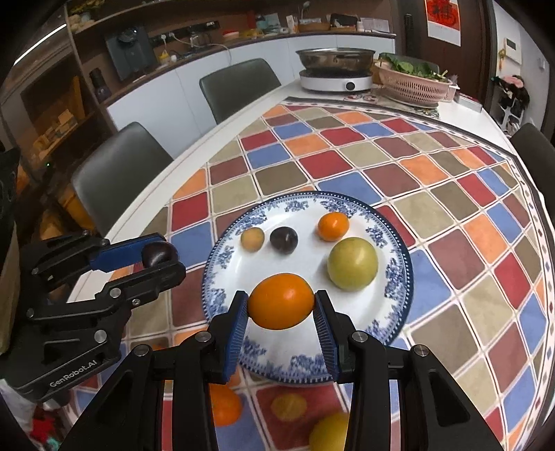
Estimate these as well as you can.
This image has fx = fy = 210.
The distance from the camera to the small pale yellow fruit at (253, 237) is 9.0 inches.
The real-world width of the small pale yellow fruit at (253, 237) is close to 1.0 inches.
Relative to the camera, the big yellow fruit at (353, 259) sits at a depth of 6.8 inches.
